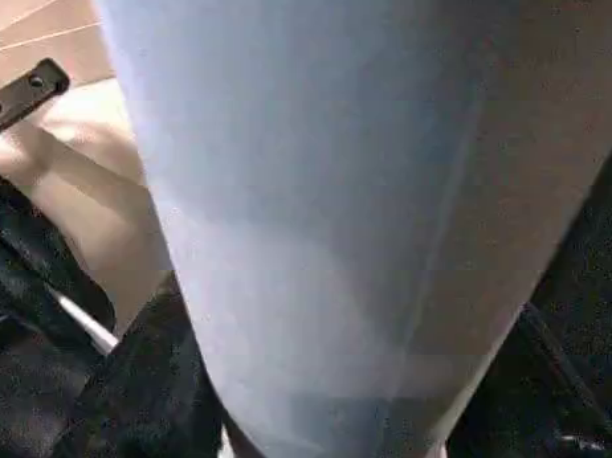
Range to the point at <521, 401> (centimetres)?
7.1
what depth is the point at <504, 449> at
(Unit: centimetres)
7.4
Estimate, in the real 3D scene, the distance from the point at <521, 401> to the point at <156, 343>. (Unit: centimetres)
5.1
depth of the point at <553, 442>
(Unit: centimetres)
6.6
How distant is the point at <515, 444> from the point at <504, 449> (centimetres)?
0.3
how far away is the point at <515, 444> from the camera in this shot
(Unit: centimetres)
7.2
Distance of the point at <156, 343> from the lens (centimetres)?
7.2
